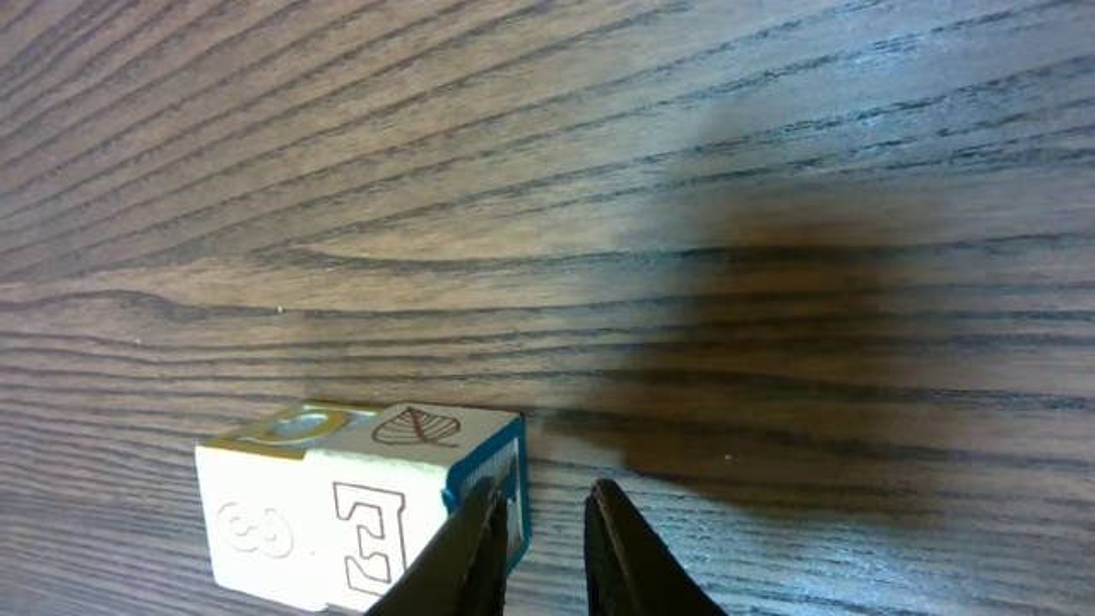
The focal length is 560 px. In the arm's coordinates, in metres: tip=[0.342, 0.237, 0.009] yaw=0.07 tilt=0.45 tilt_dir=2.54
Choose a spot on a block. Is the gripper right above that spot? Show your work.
Block: at (336, 481)
Where the gripper would land: (574, 466)
Error right in the image ≈ -0.034 m
Error up in the image ≈ 0.004 m
Image right, in the arm's axes = (cos(yaw), sin(yaw)) = (cos(0.07), sin(0.07)) = (0.998, 0.070)
Image up, in the arm's axes = (-sin(yaw), cos(yaw)) = (-0.070, 0.998)
Move = error right * image right + error up * image up = -0.034 * (0.998, 0.070) + 0.004 * (-0.070, 0.998) = (-0.034, 0.002) m
Target = tip + move = (0.342, 0.237) + (-0.034, 0.002) = (0.308, 0.239) m
Distance to move = sqrt((-0.034)^2 + 0.002^2) = 0.034 m
Lined up (within 0.02 m)? 0.034 >= 0.02, so no
